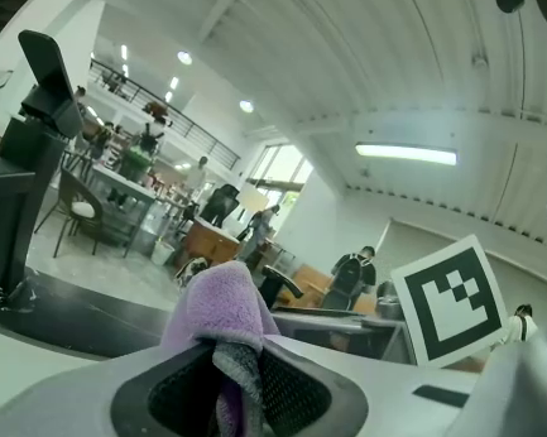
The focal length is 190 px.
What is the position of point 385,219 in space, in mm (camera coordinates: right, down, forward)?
(2234, -25, 3705)

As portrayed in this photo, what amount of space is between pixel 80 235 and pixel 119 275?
745mm

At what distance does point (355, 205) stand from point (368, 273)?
2.355m

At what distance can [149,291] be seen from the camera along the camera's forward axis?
4.732 ft

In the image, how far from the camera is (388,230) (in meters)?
3.678

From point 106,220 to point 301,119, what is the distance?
3.171m

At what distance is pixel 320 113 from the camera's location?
273.9 cm

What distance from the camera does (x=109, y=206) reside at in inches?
68.26

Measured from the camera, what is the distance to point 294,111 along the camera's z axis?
2.960 meters

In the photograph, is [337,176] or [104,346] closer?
[104,346]

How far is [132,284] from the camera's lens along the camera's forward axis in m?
1.337

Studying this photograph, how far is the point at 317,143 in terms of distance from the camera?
348.2 cm

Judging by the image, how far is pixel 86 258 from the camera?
3.855ft

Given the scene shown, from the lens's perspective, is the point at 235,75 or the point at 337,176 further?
the point at 337,176

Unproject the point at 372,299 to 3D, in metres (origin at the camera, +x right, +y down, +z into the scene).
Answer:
(1.786, 1.373, 3.138)

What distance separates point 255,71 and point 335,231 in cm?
331.0

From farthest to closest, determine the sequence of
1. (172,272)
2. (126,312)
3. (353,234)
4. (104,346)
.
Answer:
(353,234) → (172,272) → (126,312) → (104,346)
